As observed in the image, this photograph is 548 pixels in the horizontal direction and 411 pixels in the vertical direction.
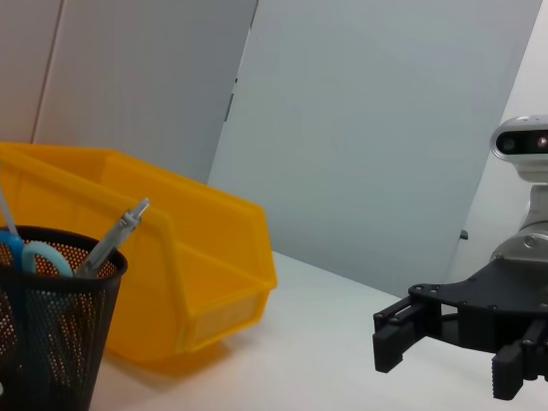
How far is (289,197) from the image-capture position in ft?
3.046

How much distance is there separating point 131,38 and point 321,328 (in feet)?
1.186

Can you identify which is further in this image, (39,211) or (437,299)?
(39,211)

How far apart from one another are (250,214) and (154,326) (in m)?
0.143

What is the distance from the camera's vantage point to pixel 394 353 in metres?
0.368

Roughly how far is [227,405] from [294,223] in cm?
51.5

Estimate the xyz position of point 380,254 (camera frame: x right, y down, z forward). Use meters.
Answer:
(0.166, 0.077, 0.945)

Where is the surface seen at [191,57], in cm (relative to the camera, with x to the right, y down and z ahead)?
(-10.3, -18.4, 75.4)

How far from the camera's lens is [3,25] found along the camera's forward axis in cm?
47.8

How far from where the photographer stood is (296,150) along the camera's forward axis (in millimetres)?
914

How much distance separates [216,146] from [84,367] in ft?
1.954

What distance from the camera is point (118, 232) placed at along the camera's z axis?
35.5 cm

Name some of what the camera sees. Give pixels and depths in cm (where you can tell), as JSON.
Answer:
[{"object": "black mesh pen holder", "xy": [35, 340]}, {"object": "yellow trash can", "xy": [201, 266], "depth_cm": 55.5}]

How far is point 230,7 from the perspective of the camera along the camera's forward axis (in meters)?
0.805

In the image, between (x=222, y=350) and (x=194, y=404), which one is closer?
(x=194, y=404)

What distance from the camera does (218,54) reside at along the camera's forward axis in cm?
81.6

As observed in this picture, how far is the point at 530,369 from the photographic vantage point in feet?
1.054

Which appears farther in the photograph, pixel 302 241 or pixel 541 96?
pixel 541 96
